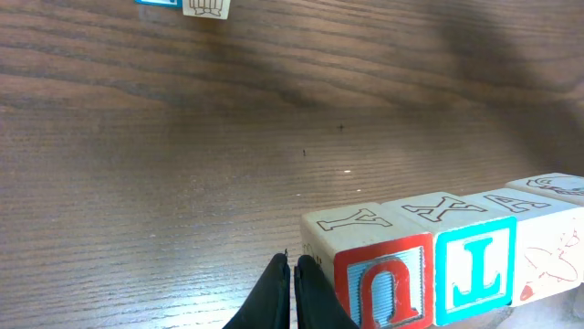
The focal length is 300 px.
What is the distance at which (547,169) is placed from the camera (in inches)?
11.94

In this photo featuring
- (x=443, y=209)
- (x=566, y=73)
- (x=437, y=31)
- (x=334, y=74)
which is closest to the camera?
(x=443, y=209)

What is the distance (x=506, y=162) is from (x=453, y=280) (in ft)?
0.865

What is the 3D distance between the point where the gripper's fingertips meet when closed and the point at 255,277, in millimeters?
118

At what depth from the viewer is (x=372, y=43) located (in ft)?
0.828

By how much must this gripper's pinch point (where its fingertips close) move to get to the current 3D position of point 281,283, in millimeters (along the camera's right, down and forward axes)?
(-2, -4, -22)

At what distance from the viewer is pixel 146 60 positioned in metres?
0.195

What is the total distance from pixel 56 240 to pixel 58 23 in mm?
132

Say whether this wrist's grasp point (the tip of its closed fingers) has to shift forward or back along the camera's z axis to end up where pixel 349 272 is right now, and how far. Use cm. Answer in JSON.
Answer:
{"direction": "back", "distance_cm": 2.1}

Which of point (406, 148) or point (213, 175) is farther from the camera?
point (406, 148)

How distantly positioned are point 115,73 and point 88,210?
87 mm

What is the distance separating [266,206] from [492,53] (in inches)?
10.85

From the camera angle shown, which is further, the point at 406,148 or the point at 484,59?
the point at 484,59

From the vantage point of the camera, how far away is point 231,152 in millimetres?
206

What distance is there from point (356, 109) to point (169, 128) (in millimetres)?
142

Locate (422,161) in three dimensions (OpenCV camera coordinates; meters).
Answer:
(0.111, -0.003, 0.256)

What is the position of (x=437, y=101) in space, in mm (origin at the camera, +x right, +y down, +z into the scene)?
(130, -57, 268)

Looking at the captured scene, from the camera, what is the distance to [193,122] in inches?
7.89

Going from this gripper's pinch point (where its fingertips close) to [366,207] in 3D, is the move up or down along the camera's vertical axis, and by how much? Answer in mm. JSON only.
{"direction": "up", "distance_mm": 19}

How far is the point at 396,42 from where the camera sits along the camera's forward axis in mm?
260

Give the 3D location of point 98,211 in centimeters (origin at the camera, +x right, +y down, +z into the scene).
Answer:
(-11.9, 2.8, 17.8)

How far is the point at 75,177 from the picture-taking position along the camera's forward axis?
176mm

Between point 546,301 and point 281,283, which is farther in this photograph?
point 546,301

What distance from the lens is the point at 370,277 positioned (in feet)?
0.249

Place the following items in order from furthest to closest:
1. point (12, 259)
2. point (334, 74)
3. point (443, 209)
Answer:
1. point (334, 74)
2. point (12, 259)
3. point (443, 209)

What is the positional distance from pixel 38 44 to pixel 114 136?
6.9 cm

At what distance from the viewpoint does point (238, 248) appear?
201 millimetres
